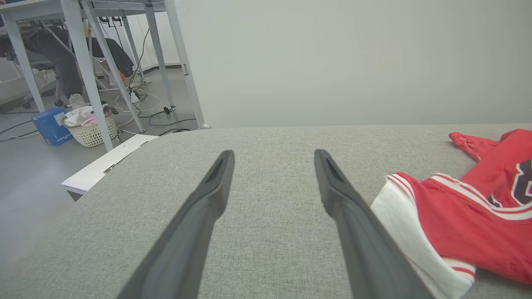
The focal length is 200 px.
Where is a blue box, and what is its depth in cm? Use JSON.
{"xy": [56, 134], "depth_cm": 118.3}
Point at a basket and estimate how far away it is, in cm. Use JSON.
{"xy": [87, 134], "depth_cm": 109.7}
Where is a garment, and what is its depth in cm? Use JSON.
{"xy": [471, 210], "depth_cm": 18.6}
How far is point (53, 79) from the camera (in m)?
1.998
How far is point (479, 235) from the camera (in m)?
0.162
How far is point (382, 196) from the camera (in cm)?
17.9
